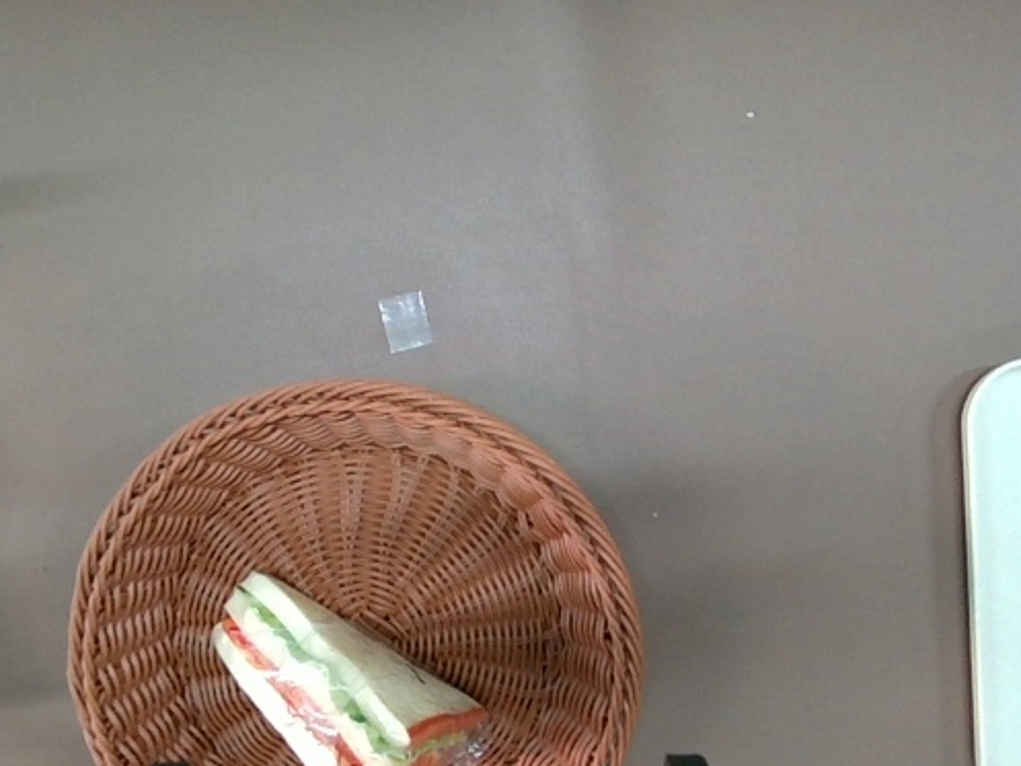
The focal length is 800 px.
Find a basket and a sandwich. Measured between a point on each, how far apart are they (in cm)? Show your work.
Basket: pixel (169, 592), depth ≈ 44.7 cm
Sandwich: pixel (346, 697), depth ≈ 36.4 cm
Difference in the image plane ≈ 11.9 cm
Depth difference = 44.7 - 36.4 = 8.3 cm
Distance = √(difference in the image plane² + depth difference²) = √(11.9² + 8.3²) = 14.5 cm
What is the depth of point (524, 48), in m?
0.425
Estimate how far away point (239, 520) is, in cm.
44.4
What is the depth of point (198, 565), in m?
0.450
